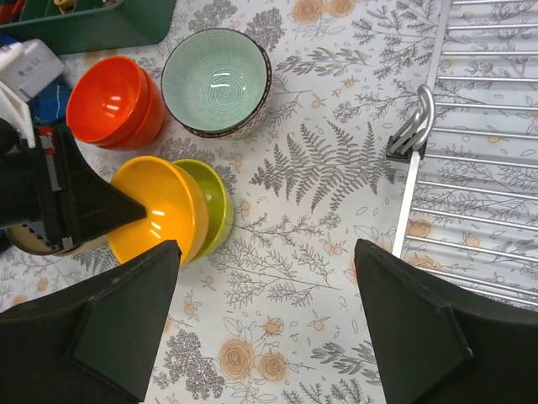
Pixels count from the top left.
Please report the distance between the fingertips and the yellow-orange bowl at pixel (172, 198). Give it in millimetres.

226 millimetres

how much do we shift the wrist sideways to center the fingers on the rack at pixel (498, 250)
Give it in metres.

Right by 0.198 metres

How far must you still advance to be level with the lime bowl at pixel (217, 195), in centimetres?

15.9 centimetres

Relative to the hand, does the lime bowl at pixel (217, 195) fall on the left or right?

Left

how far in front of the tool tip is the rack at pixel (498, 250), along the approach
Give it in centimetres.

7.1 centimetres

